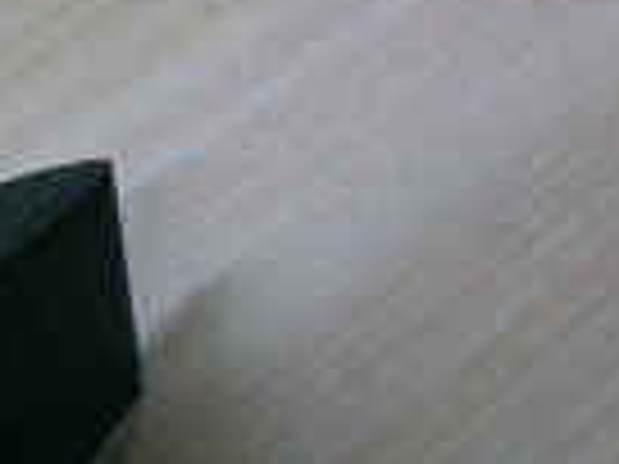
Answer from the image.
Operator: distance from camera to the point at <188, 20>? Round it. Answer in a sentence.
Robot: Seen from the camera, the point at <188, 20> lies at a depth of 17 centimetres.
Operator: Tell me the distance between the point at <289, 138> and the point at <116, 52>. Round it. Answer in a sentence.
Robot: From the point at <289, 138> to the point at <116, 52> it is 3 centimetres.
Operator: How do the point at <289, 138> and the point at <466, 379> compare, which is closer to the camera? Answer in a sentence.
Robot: Of the two, the point at <289, 138> and the point at <466, 379>, the one nearest the camera is the point at <466, 379>.
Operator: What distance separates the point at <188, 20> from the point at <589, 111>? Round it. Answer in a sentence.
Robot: The point at <188, 20> and the point at <589, 111> sit about 7 centimetres from each other.
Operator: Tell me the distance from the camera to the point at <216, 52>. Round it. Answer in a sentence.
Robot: The depth of the point at <216, 52> is 16 centimetres.
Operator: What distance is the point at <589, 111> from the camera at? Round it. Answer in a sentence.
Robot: The camera is separated from the point at <589, 111> by 15 centimetres.
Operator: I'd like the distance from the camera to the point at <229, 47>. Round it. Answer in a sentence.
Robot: Relative to the camera, the point at <229, 47> sits at a depth of 16 centimetres.
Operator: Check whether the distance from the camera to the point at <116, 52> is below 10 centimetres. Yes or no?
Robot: No
